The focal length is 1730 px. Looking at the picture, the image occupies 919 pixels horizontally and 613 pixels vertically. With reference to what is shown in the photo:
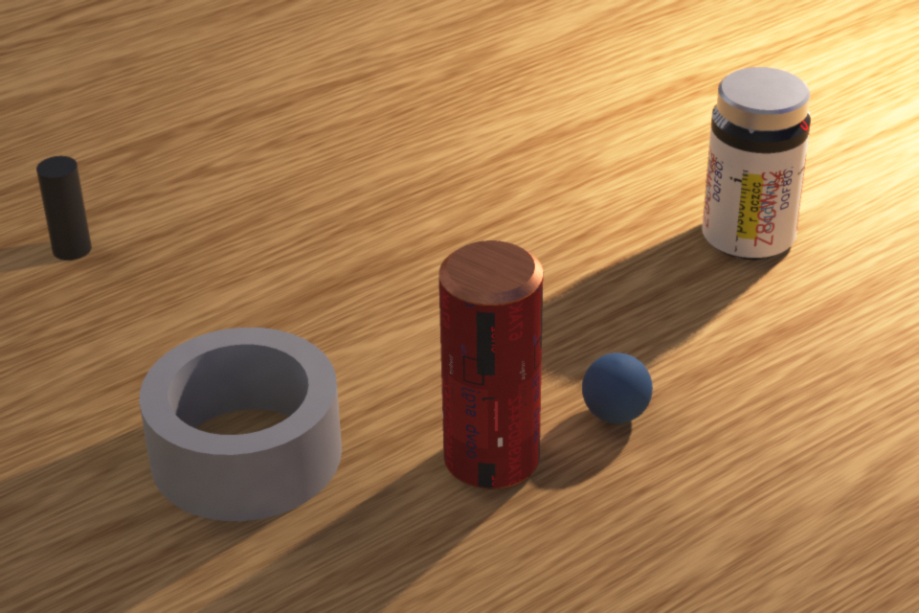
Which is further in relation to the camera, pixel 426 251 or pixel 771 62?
pixel 771 62

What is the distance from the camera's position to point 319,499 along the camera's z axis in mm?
936

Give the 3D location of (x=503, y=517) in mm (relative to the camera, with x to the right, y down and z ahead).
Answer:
(23, 113, 923)

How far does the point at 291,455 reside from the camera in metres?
0.909

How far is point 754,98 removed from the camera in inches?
41.17

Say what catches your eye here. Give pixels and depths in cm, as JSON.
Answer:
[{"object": "can", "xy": [491, 363], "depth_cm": 88.1}, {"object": "cylinder", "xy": [64, 208], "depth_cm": 109.0}]

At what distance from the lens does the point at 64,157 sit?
1094 millimetres

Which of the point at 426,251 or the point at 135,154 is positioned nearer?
the point at 426,251

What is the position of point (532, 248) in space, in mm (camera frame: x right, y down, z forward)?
(47, -37, 1118)

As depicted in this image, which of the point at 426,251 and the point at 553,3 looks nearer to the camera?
the point at 426,251

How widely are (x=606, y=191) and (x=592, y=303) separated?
125 mm

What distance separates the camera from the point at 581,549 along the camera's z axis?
90.4 centimetres

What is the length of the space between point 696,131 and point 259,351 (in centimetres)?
41.0

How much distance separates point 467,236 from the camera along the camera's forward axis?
1.130 metres

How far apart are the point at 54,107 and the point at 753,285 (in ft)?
1.747

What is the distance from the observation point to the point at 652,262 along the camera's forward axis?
3.620ft

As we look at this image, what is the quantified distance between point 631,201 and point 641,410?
9.13 inches

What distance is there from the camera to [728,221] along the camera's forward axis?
1.086m
